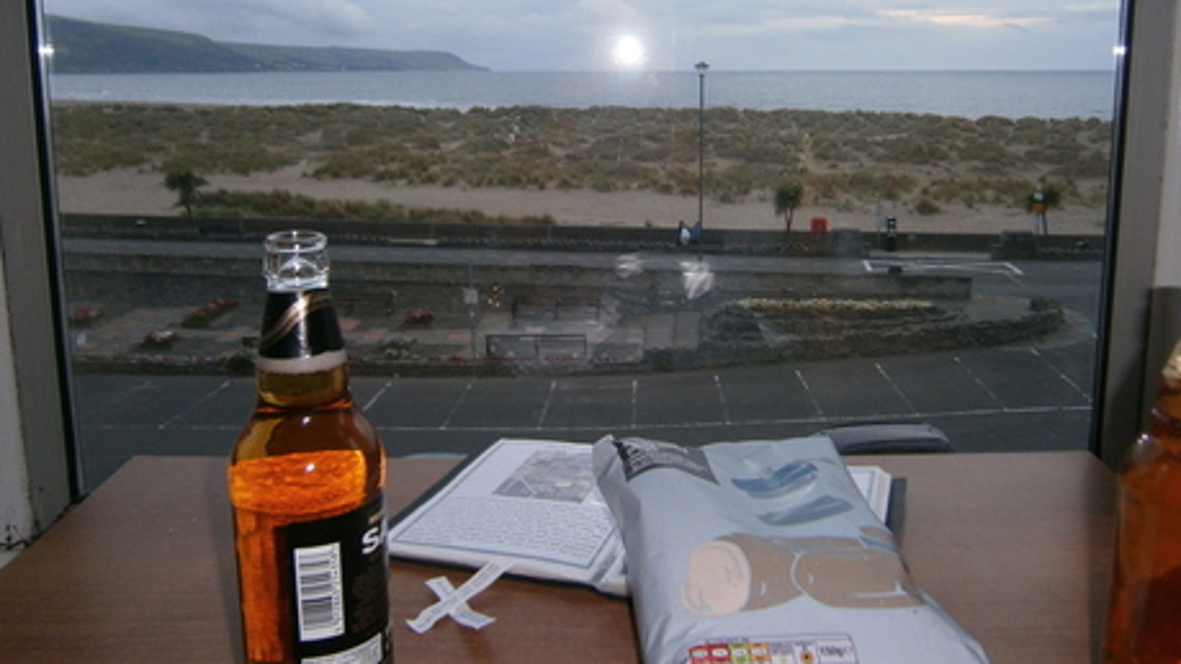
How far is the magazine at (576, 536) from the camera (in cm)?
69.3
